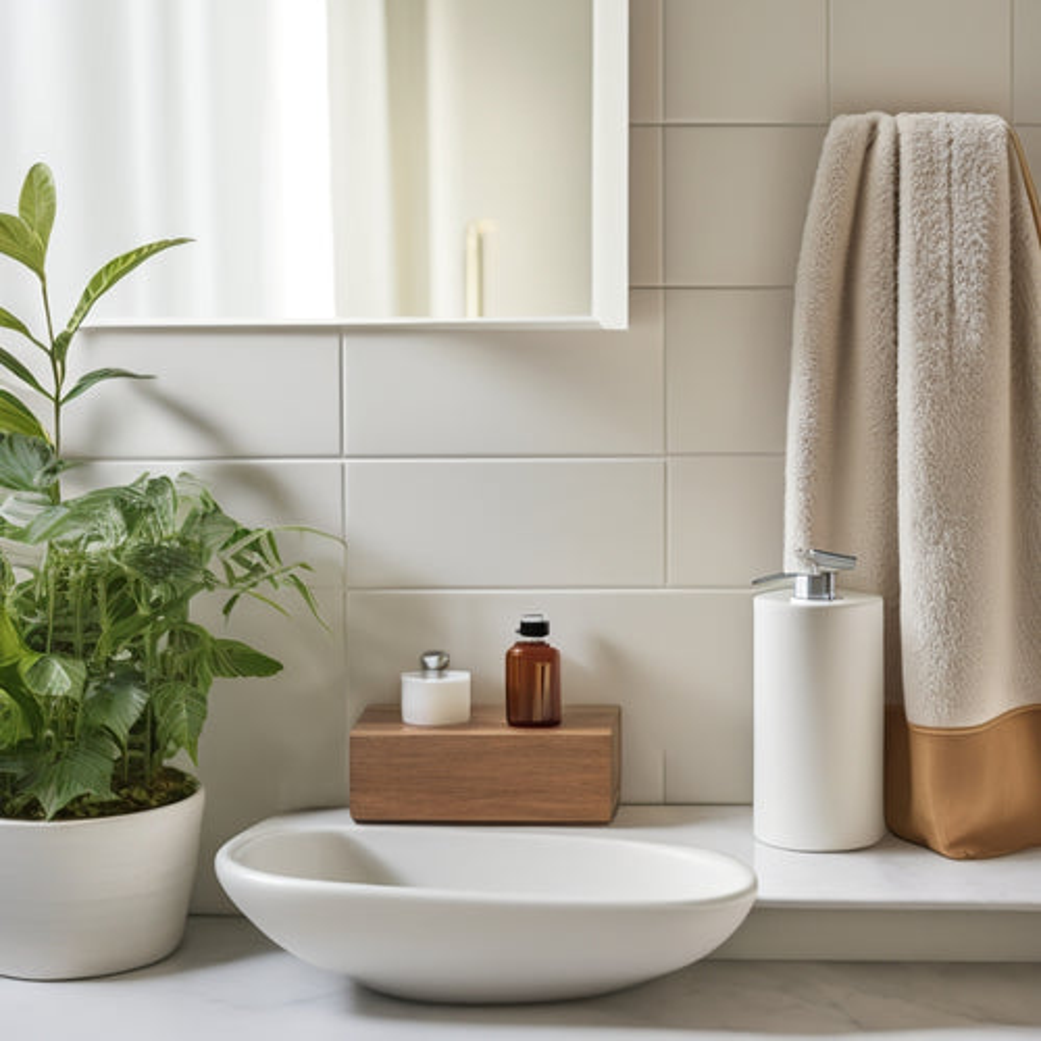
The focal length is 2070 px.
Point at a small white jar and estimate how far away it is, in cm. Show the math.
Location: (436, 694)
Opposite edges: (429, 725), (444, 652)
Size in pixels = √((444 − 429)² + (725 − 652)²) = 75 px
Real size ≈ 5.2 cm
Distance = focal length × real size ÷ size in pixels = 2070 × 5.2 ÷ 75 = 143.5 cm
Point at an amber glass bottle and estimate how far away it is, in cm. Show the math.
Location: (534, 675)
Opposite edges: (531, 725), (534, 615)
Size in pixels = √((534 − 531)² + (725 − 615)²) = 110 px
Real size ≈ 7.7 cm
Distance = focal length × real size ÷ size in pixels = 2070 × 7.7 ÷ 110 = 144.9 cm
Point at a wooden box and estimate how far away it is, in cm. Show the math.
Location: (486, 769)
Opposite edges: (350, 771), (619, 767)
Size in pixels = √((619 − 350)² + (771 − 767)²) = 269 px
Real size ≈ 18.4 cm
Distance = focal length × real size ÷ size in pixels = 2070 × 18.4 ÷ 269 = 141.6 cm
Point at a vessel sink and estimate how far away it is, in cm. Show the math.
Location: (479, 906)
Opposite edges: (225, 890), (742, 919)
Size in pixels = √((742 − 225)² + (919 − 890)²) = 518 px
Real size ≈ 32.1 cm
Distance = focal length × real size ÷ size in pixels = 2070 × 32.1 ÷ 518 = 128.3 cm
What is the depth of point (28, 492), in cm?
135.2
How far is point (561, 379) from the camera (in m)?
1.486
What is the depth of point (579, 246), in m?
1.512
